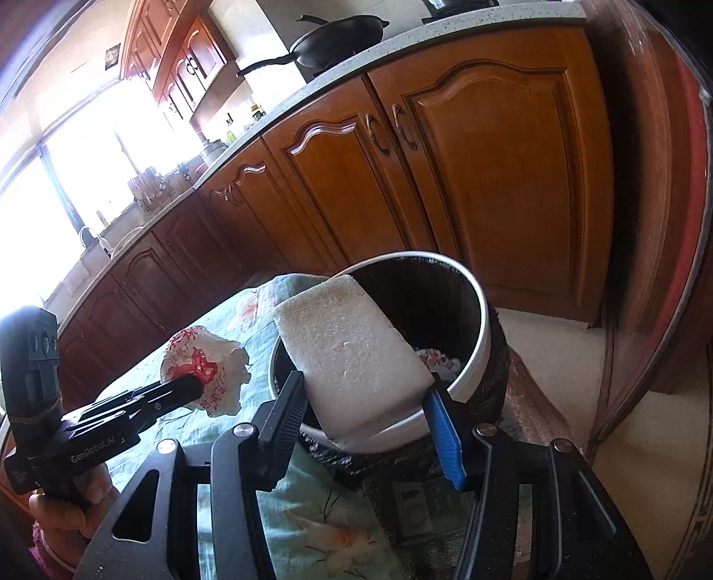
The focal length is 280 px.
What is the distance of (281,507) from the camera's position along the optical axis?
0.494 ft

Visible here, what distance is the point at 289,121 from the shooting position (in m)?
0.59

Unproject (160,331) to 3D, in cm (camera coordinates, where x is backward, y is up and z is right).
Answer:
(-125.6, -14.9, -114.5)

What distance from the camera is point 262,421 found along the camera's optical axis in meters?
0.08

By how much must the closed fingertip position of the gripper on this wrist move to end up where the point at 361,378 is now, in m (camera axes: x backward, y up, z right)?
(0.019, 0.007, -0.001)

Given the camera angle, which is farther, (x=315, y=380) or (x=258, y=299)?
(x=258, y=299)

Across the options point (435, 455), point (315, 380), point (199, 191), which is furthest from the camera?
point (199, 191)

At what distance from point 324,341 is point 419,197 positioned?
560 mm

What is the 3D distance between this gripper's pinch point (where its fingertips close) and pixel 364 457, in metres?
0.07

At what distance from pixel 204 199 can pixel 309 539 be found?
159.0 cm

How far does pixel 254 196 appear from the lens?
0.98 meters

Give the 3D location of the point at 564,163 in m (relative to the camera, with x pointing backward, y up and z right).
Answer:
(-0.331, 0.249, 0.356)

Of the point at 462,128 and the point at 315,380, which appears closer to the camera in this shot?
the point at 315,380

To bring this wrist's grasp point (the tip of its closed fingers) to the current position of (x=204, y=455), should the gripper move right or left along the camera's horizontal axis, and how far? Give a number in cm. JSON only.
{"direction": "left", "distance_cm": 4.9}

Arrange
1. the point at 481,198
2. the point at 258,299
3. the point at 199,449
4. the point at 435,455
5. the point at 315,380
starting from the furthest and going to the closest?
the point at 481,198, the point at 258,299, the point at 435,455, the point at 315,380, the point at 199,449

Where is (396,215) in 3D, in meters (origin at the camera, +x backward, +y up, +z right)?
(-0.675, 0.231, 0.091)

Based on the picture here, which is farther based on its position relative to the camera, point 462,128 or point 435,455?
point 462,128

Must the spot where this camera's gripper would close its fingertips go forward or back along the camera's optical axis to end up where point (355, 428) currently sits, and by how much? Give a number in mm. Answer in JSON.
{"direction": "back", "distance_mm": 29}

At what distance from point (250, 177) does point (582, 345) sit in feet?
3.95

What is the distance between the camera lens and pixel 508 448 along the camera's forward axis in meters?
0.06

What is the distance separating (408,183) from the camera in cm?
57.4

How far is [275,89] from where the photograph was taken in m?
0.82

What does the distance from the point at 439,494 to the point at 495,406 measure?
7.00 inches

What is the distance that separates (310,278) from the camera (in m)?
0.43

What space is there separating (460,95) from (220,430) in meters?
0.60

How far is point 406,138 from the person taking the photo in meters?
0.48

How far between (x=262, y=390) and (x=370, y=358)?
0.557ft
